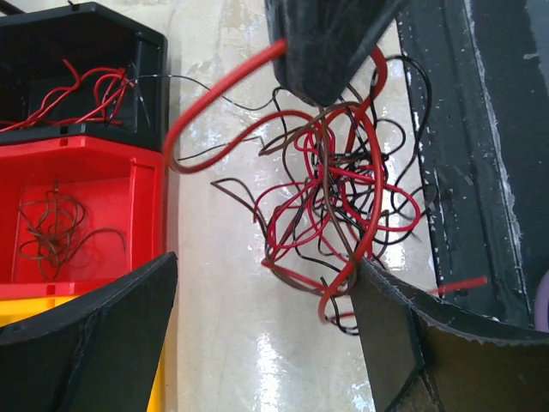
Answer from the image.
Checking the black bin near (x=88, y=34) against the yellow bin near (x=14, y=311), the one nearer my gripper is the yellow bin.
